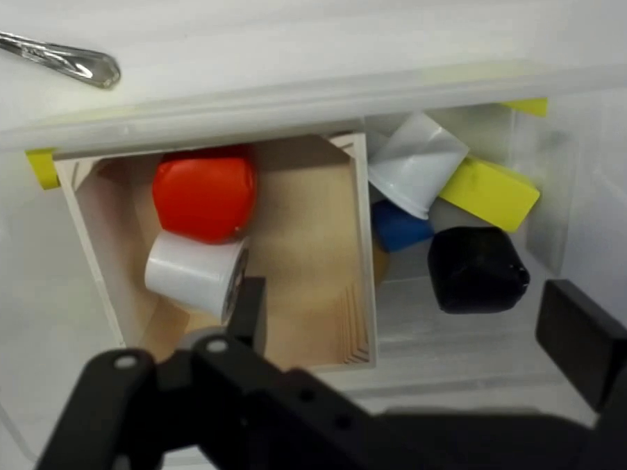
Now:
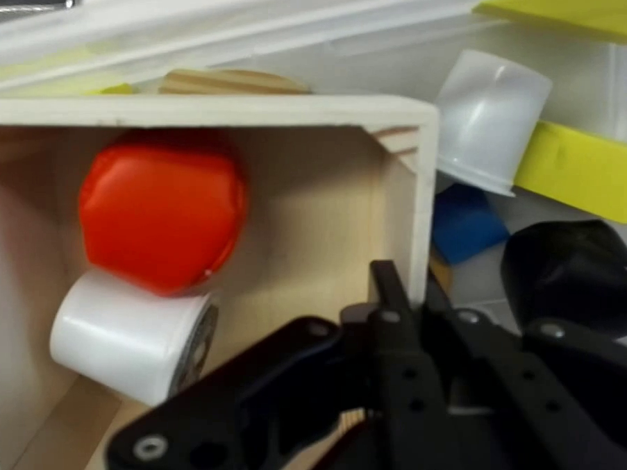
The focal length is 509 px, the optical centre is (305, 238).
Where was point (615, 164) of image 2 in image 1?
[509, 193]
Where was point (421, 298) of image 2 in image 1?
on the gripper
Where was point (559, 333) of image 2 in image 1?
on the gripper
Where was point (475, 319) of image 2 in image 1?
on the gripper
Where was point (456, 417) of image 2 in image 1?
on the gripper
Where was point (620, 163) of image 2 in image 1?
[513, 193]
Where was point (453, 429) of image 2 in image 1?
on the gripper
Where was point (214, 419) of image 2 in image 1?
on the gripper
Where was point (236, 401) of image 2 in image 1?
on the gripper
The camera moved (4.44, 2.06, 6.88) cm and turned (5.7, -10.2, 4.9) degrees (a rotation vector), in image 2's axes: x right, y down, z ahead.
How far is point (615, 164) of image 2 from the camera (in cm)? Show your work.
Same point in image 1: (509, 193)
Lens distortion: small
Corrected for the turn = (509, 193) rotated by (-5.7, 10.2, -4.9) degrees = (619, 219)
Shift in y = 219 - 164 = 55 px
Pixels from centre = 219 - 238 = -19 px
Depth = (focal length · move down - pixels from centre · move ahead) / shift = (509 · 2.06 - (-19) · 6.88) / 55 = (1048.54 - (-130.72)) / 55 = 1179.26 / 55 = 21.4 cm
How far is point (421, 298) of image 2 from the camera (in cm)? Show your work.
Same point in image 1: it moves with the camera, so can't triangulate
Estimated depth ≈ 14.6 cm
